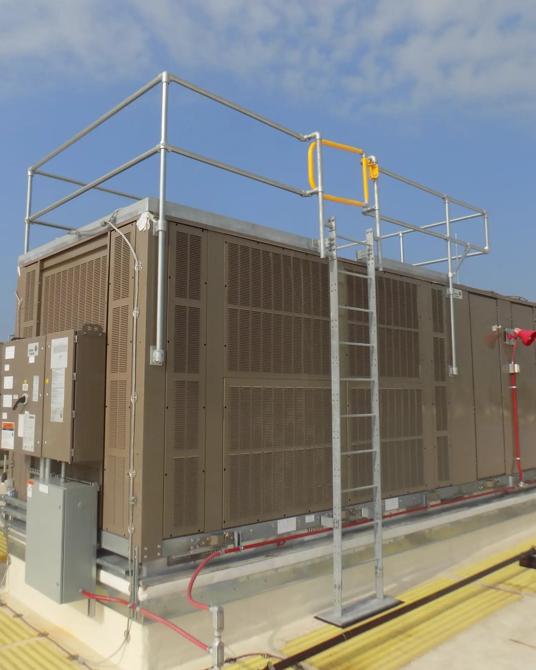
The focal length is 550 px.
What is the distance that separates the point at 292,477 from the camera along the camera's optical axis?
17.9 feet

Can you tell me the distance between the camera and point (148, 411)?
4.45 m

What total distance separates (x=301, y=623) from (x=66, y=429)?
9.46 feet

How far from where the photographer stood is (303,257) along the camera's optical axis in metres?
5.82

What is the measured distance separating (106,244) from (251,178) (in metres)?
1.53

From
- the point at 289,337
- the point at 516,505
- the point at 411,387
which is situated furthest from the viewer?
the point at 516,505

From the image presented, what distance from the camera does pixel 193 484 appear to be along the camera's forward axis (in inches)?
185

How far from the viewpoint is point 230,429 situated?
197 inches

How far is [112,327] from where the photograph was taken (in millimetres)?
4941

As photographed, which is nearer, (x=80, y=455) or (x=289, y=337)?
(x=80, y=455)

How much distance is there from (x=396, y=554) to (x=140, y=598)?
10.9 ft

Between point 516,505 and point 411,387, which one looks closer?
point 411,387

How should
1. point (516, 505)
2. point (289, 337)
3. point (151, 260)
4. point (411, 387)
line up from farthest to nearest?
point (516, 505) → point (411, 387) → point (289, 337) → point (151, 260)

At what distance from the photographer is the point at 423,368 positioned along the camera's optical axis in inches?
275

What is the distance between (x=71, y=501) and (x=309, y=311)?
9.56 feet

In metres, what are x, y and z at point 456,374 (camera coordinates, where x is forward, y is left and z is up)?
(7.38, -2.54, -0.53)

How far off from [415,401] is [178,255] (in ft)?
12.0

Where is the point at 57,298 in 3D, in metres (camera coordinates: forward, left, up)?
(5.93, 2.27, 0.39)

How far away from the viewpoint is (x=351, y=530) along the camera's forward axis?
233 inches

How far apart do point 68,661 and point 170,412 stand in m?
2.26

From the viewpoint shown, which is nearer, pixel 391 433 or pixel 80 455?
pixel 80 455

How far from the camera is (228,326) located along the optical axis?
5.08 metres

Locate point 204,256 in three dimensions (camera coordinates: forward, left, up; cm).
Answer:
(495, 57, 71)
